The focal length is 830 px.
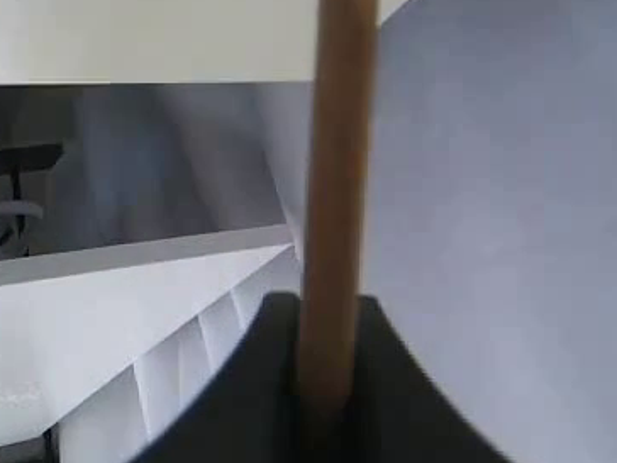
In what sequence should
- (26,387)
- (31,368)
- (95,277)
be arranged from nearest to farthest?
(95,277), (31,368), (26,387)

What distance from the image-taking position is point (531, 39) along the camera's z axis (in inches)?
24.33

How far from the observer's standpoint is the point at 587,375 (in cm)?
61.9

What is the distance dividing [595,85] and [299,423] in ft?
1.79

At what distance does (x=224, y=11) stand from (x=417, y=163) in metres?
0.32

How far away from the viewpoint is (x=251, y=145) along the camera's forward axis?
2.897 ft

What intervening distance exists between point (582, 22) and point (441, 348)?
297 millimetres

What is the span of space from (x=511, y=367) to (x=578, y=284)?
96 millimetres

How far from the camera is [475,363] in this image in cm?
70.2

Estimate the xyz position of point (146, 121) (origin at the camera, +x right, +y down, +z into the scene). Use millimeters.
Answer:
(-215, -146, 1099)

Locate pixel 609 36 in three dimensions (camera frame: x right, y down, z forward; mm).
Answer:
(207, -134, 568)

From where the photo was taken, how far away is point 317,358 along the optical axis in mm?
94

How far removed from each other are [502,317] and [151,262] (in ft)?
1.08

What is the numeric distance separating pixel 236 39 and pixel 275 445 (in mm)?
418

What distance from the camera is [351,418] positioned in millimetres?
90

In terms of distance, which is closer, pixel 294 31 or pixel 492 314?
pixel 294 31

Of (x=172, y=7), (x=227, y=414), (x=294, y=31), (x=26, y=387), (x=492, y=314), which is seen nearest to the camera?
(x=227, y=414)

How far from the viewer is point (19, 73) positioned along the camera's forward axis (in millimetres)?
440

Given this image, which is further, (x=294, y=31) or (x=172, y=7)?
(x=294, y=31)

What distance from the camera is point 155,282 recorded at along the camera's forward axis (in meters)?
0.86

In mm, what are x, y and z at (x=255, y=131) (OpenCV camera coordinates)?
(-56, -105, 875)

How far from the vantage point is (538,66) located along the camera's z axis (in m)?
0.62

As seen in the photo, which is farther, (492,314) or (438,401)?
(492,314)
